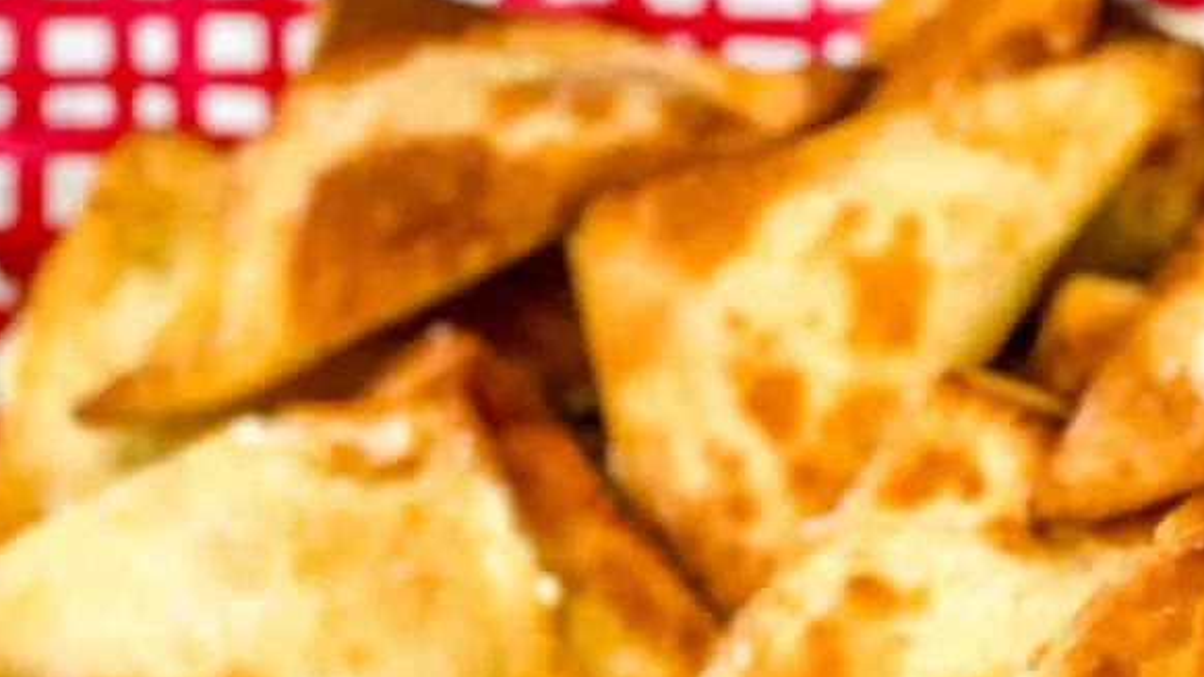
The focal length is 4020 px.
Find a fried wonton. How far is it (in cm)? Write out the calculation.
Location: (420, 189)
Edge pixels: (89, 398), (700, 56)
Span in pixels = √((700 − 89)² + (398 − 56)²) = 700 px
Physical span ≈ 8.3 cm
Depth = focal length × physical span / span in pixels = 4020 × 8.3 / 700 = 47.7 cm
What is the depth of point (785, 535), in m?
0.464
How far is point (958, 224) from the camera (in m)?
0.457
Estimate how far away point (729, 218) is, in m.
0.465
